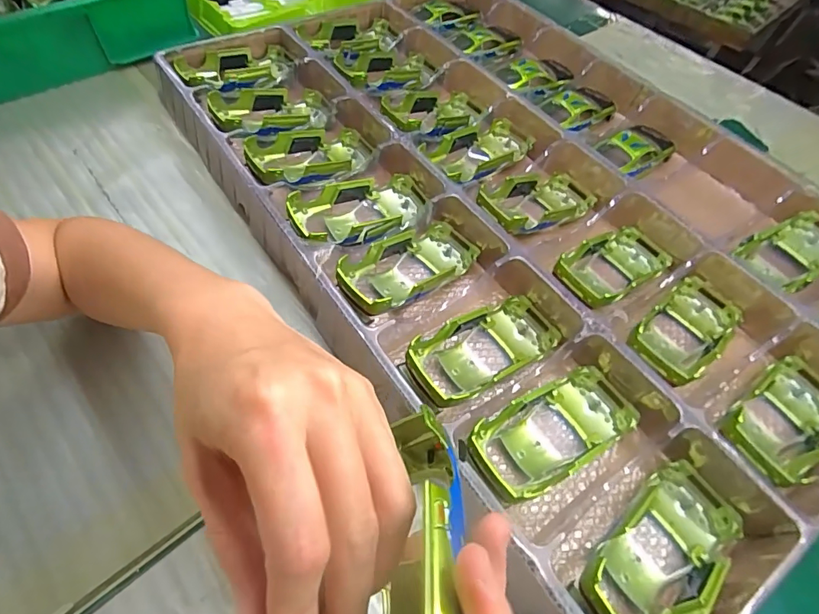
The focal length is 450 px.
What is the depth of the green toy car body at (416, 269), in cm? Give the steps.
Opposite edges: (344, 293), (466, 240)
True size: about 11.1 cm
Size in the image = sqrt((466 - 344)^2 + (293 - 240)^2) = 133 px
Distance = focal length * true size / size in the image = 450 * 11.1 / 133 = 37.6 cm
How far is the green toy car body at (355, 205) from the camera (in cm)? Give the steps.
Opposite edges: (288, 218), (425, 201)
True size: about 12.3 cm
Size in the image = sqrt((425 - 288)^2 + (218 - 201)^2) = 138 px
Distance = focal length * true size / size in the image = 450 * 12.3 / 138 = 40.1 cm
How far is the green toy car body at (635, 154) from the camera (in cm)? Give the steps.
Opposite edges: (595, 146), (674, 151)
True size: about 8.3 cm
Size in the image = sqrt((674 - 595)^2 + (151 - 146)^2) = 79 px
Distance = focal length * true size / size in the image = 450 * 8.3 / 79 = 47.3 cm
